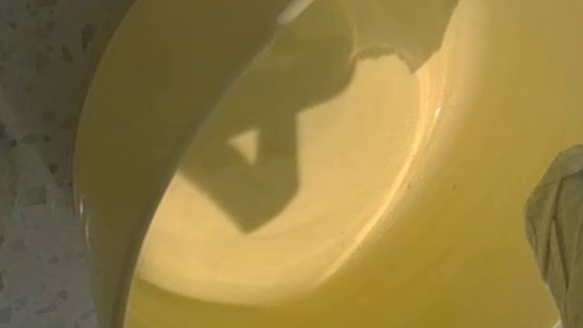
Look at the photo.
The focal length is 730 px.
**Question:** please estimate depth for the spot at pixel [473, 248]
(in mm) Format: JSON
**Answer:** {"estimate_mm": 170}

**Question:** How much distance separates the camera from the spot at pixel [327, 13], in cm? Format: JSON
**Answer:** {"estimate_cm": 14.3}

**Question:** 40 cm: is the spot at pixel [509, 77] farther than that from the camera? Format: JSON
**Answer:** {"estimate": false}

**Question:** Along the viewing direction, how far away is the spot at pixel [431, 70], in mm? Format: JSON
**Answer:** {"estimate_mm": 163}

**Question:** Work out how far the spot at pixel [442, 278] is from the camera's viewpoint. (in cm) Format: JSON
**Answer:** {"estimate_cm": 17.1}

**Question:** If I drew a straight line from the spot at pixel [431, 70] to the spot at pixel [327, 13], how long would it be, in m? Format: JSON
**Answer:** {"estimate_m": 0.032}

